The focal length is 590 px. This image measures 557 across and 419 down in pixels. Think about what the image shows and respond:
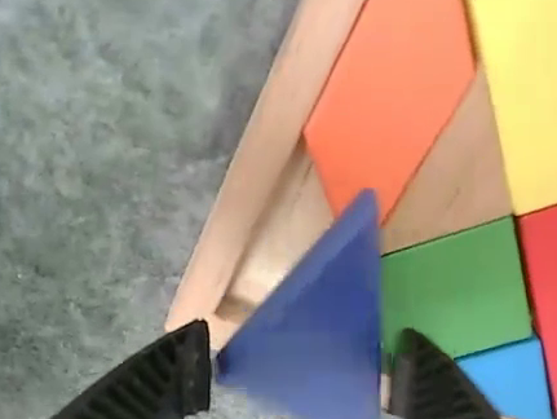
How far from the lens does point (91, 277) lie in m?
0.151

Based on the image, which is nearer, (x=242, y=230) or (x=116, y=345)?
(x=242, y=230)

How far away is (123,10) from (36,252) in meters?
0.065

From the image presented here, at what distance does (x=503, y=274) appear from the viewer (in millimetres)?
141

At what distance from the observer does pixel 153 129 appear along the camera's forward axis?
0.133 meters

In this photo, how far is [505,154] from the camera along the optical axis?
0.128m

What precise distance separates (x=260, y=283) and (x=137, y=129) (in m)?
0.050

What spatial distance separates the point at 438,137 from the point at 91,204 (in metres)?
0.082

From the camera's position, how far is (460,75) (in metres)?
0.119

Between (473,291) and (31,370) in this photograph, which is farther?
(31,370)

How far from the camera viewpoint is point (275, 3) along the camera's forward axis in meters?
0.122

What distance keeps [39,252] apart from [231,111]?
6.2cm

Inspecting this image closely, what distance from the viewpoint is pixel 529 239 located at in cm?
13.7

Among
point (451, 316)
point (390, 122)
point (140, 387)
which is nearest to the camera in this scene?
point (140, 387)

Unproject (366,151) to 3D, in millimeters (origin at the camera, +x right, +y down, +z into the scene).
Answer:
(18, -12, 126)

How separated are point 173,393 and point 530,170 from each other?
87 millimetres

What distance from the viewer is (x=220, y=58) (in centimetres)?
12.7

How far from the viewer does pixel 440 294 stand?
0.470 feet

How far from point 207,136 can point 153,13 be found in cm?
2.8

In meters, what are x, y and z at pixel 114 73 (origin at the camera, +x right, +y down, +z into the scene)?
(-0.036, -0.030, 0.127)

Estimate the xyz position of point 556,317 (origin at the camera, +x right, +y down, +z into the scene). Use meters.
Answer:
(0.068, 0.027, 0.148)

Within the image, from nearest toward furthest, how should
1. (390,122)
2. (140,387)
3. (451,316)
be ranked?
(140,387) < (390,122) < (451,316)

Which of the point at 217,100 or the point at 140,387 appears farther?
the point at 217,100
